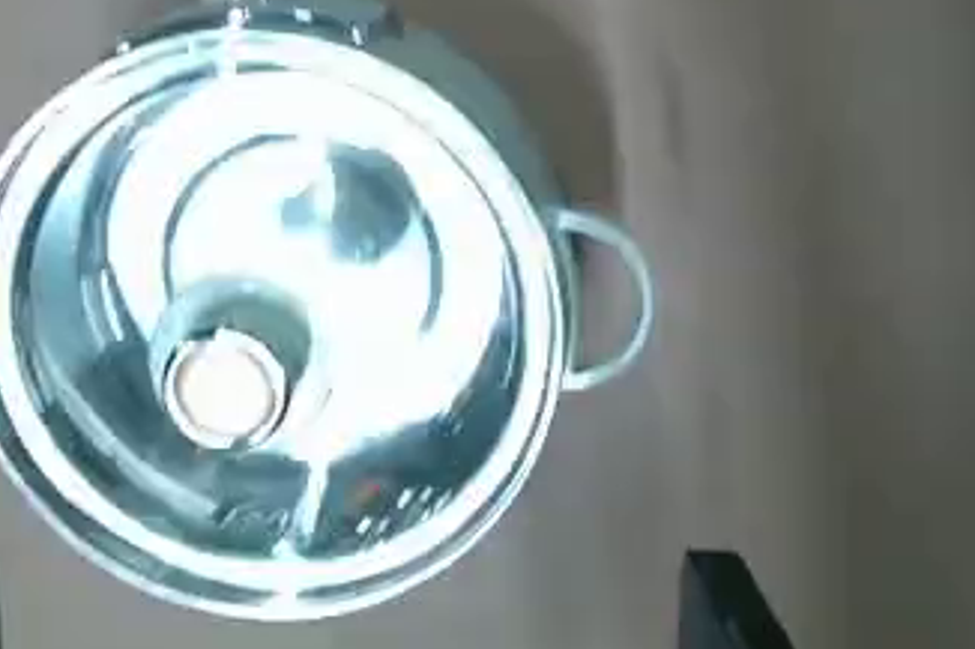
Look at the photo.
More than 0.5 metres wide: is that true of the lid at <261, 324>? Write 1 for yes and 0 for no.
=> 0
